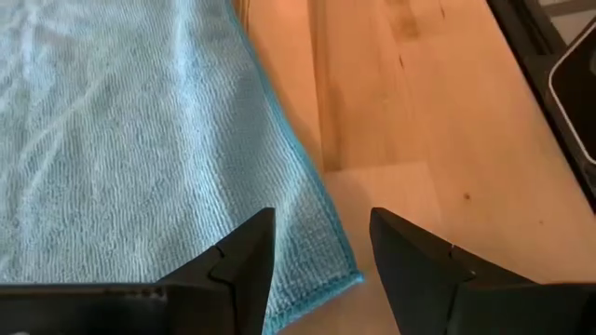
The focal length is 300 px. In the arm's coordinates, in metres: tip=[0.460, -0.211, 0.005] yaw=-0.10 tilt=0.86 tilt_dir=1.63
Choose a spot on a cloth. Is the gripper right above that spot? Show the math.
Cloth: at (152, 150)
Going straight down, the gripper lands at: (330, 228)
Offset right in the picture ≈ -0.089 m
Offset up in the picture ≈ 0.047 m
Picture right, in the arm's axes = (cos(yaw), sin(yaw)) = (cos(-0.10), sin(-0.10)) = (0.995, -0.100)
Picture up, in the arm's axes = (-sin(yaw), cos(yaw)) = (0.100, 0.995)
Move = offset right * picture right + offset up * picture up = -0.089 * (0.995, -0.100) + 0.047 * (0.100, 0.995) = (-0.084, 0.056) m
Goal = tip + move = (0.460, -0.211) + (-0.084, 0.056) = (0.376, -0.155) m
Length of the move = sqrt((-0.084)^2 + 0.056^2) = 0.101 m
Lined up (within 0.02 m)? 0.101 >= 0.02, so no
